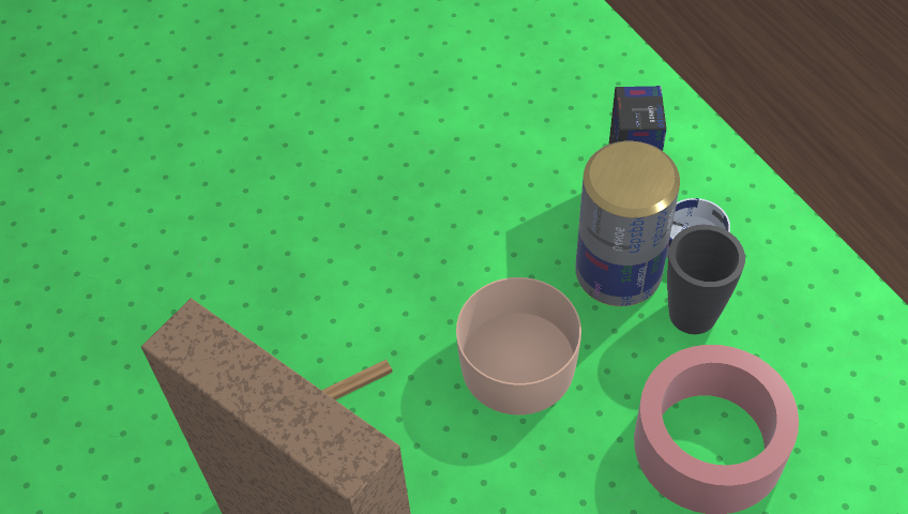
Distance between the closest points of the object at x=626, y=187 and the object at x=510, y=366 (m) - 0.03 meters
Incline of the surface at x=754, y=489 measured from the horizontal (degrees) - 90°
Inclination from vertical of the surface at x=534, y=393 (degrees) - 2°
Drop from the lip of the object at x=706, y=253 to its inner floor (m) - 0.07 meters
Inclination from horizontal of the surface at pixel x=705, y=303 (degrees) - 85°
